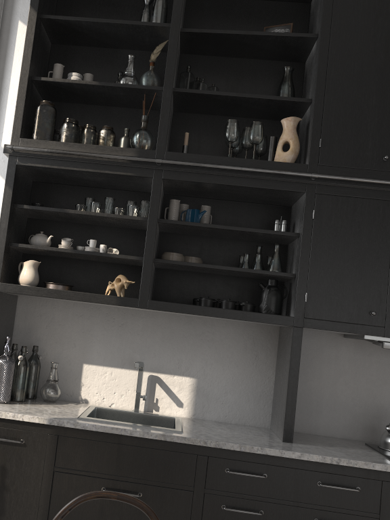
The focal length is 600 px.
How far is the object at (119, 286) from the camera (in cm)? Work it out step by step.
Opposite edges: (122, 274), (106, 295)
Actual size: about 14.4 cm
Size in the image = sqrt((122 - 106)^2 + (295 - 274)^2) = 26 px
Depth = focal length * actual size / size in the image = 600 * 14.4 / 26 = 332.3 cm
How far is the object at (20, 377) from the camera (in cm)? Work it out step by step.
Opposite edges: (24, 345), (17, 402)
Actual size: about 31.5 cm
Size in the image = sqrt((24 - 17)^2 + (402 - 345)^2) = 57 px
Depth = focal length * actual size / size in the image = 600 * 31.5 / 57 = 331.6 cm
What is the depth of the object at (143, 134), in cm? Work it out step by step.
Opposite edges: (145, 94), (139, 149)
Actual size: about 30.5 cm
Size in the image = sqrt((145 - 139)^2 + (149 - 94)^2) = 55 px
Depth = focal length * actual size / size in the image = 600 * 30.5 / 55 = 332.7 cm
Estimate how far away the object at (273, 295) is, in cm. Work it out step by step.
Opposite edges: (273, 279), (273, 314)
Actual size: about 18.6 cm
Size in the image = 314 - 279 = 35 px
Depth = focal length * actual size / size in the image = 600 * 18.6 / 35 = 318.9 cm
